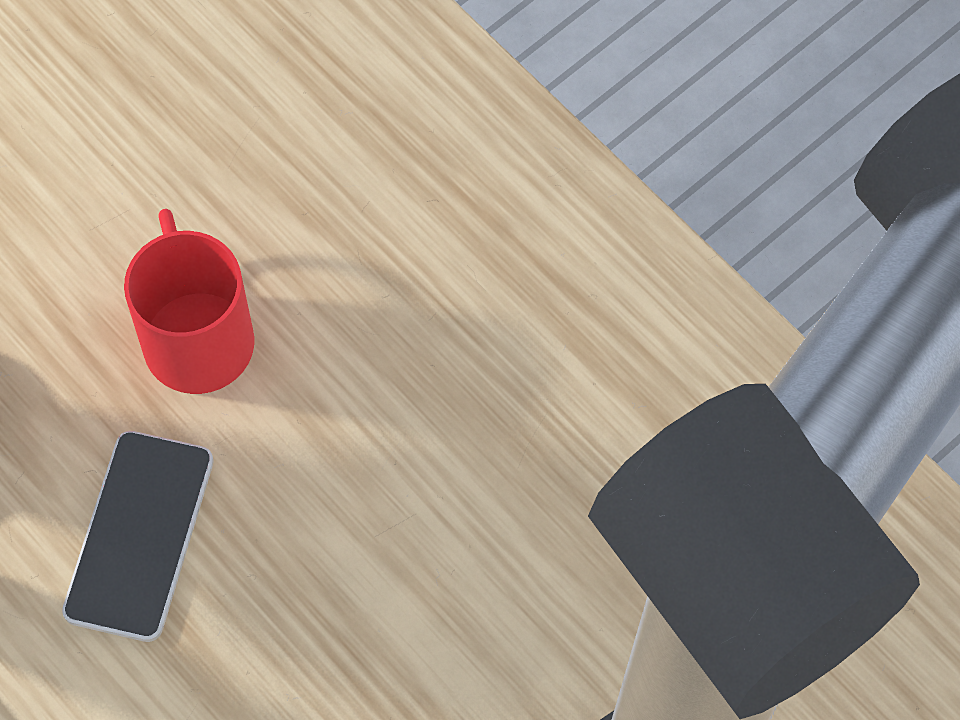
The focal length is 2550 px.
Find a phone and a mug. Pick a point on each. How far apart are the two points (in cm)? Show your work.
Phone: pixel (138, 536), depth ~ 172.2 cm
Mug: pixel (189, 300), depth ~ 179.9 cm
Gap across the image ~ 16.4 cm
Depth gap = 179.9 - 172.2 = 7.7 cm
Distance = sqrt(gap across the image**2 + depth gap**2) = sqrt(16.4**2 + 7.7**2) = 18.1 cm
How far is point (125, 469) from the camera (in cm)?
174.2
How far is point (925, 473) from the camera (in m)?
1.746
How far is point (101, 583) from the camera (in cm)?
170.9
